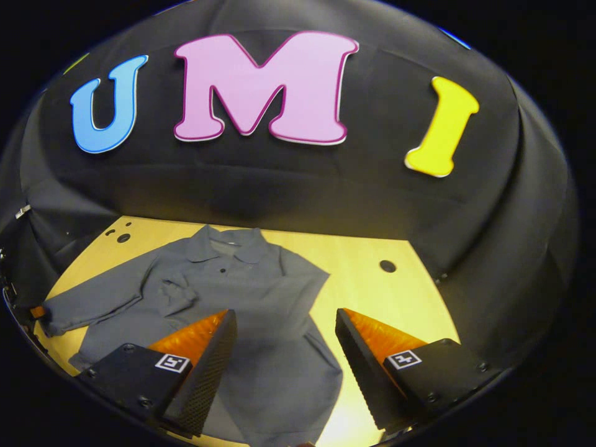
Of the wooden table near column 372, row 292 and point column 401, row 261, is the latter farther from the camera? yes
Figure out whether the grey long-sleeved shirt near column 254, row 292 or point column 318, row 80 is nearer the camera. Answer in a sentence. In the comparison between point column 318, row 80 and the grey long-sleeved shirt near column 254, row 292, the closer to the camera is point column 318, row 80.
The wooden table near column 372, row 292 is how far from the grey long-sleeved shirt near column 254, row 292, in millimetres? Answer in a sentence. A straight line from the grey long-sleeved shirt near column 254, row 292 to the wooden table near column 372, row 292 would be 288 mm long.
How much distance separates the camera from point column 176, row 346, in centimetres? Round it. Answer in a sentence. In camera coordinates, point column 176, row 346 has a depth of 8 cm.
